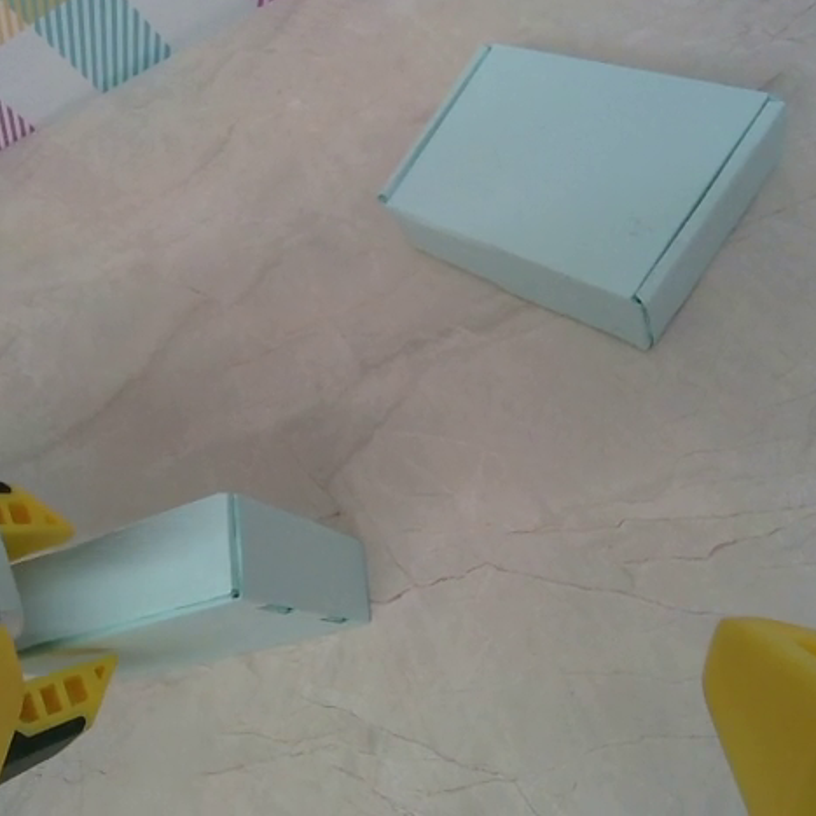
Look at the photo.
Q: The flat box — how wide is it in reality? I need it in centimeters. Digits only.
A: 15.4
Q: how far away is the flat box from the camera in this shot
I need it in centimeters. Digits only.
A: 29.9
